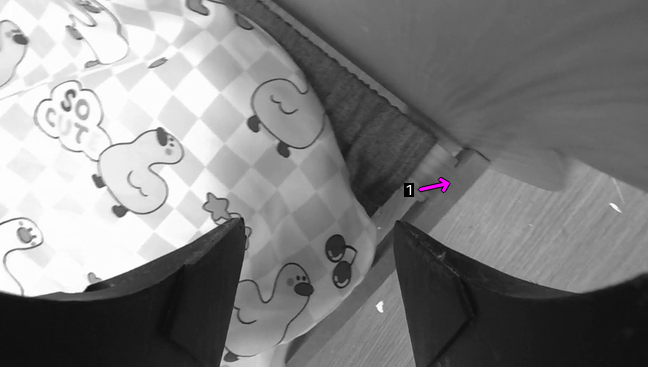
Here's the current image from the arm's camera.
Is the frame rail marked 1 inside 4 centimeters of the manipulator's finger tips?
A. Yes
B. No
B. No
